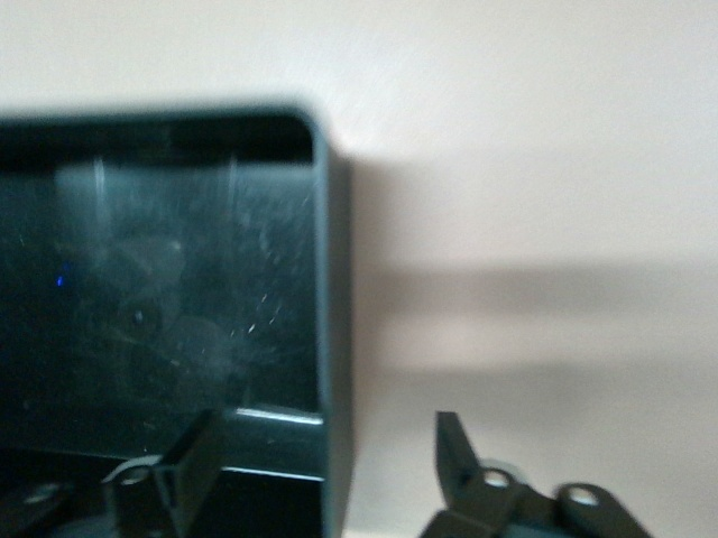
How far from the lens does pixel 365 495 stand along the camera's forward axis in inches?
11.65

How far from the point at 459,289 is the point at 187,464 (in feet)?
0.600

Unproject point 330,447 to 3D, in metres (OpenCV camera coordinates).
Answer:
(-0.013, 0.075, 0.183)

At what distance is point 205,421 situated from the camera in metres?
0.141

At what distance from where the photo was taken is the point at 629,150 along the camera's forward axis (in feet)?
0.773

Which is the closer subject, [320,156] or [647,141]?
[320,156]

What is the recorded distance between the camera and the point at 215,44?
26.3 cm

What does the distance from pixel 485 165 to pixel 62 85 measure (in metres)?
0.279

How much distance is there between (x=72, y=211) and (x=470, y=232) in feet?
0.865

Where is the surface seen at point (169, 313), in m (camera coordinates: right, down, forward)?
(-0.129, 0.029, 0.291)

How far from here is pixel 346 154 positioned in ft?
0.852

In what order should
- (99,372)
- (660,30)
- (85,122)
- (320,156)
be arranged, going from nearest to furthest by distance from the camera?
1. (320,156)
2. (85,122)
3. (660,30)
4. (99,372)

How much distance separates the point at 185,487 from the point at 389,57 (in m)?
0.233

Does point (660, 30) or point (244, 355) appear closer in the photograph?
point (660, 30)

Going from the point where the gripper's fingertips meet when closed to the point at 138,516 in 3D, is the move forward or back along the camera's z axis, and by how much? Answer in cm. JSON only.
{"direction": "back", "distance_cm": 6.8}

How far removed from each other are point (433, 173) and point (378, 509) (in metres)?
0.227

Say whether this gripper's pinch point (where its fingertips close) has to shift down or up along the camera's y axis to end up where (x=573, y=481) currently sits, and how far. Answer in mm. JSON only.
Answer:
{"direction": "down", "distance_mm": 73}

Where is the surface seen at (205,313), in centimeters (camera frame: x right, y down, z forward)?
(-10.3, 2.8, 28.6)

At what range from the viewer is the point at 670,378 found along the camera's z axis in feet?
0.824

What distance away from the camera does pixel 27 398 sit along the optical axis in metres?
0.322

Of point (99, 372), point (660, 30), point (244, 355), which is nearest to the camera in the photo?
point (660, 30)

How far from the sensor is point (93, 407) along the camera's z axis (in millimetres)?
313

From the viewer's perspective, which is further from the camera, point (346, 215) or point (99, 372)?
point (99, 372)

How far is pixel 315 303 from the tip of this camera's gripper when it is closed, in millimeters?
118

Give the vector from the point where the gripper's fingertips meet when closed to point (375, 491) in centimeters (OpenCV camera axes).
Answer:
(2.0, 9.1, 13.0)

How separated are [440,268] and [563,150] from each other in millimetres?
95

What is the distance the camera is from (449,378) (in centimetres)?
27.3
